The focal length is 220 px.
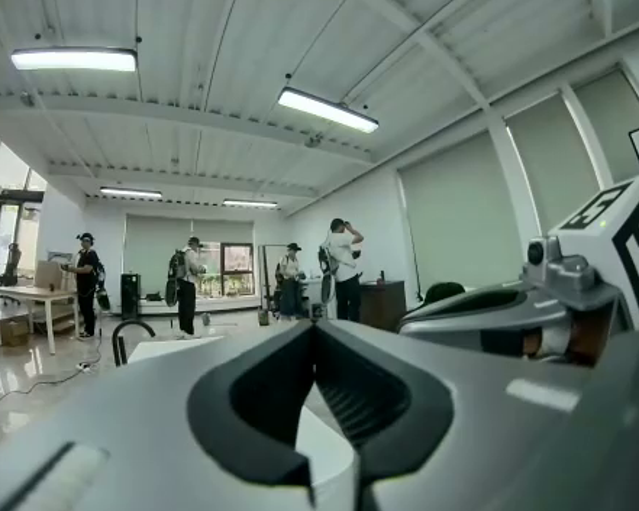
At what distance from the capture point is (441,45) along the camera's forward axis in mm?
1219

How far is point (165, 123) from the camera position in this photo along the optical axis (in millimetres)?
1811

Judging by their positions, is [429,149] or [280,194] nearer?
[429,149]

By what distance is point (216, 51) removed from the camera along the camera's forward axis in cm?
124.0

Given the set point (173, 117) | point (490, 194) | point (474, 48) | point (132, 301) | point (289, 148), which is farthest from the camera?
point (132, 301)

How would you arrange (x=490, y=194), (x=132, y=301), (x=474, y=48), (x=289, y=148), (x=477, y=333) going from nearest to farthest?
(x=477, y=333) → (x=474, y=48) → (x=490, y=194) → (x=289, y=148) → (x=132, y=301)

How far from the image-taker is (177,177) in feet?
11.25

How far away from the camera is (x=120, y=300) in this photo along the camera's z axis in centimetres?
383.4

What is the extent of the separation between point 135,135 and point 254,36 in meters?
2.22

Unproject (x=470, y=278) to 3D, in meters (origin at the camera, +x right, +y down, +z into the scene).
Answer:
(2.014, 0.368, 2.654)

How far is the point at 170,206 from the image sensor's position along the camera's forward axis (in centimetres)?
436.1

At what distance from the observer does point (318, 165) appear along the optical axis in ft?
12.17

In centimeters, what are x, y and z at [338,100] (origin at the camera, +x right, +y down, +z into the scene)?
(22.3, -172.3, 206.0)

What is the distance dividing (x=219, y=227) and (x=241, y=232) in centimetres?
52.2

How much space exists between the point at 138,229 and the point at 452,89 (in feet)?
20.48

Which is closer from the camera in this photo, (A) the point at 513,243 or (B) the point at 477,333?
(B) the point at 477,333

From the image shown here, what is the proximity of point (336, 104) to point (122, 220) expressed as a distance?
5.14m

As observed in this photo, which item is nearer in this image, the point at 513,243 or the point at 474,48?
the point at 474,48

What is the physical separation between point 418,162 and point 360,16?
2378 millimetres

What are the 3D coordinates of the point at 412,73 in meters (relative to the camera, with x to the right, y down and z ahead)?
(0.981, -1.828, 1.668)

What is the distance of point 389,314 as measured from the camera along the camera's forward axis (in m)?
3.11

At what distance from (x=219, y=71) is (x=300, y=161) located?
2.10m

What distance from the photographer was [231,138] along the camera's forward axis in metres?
2.60
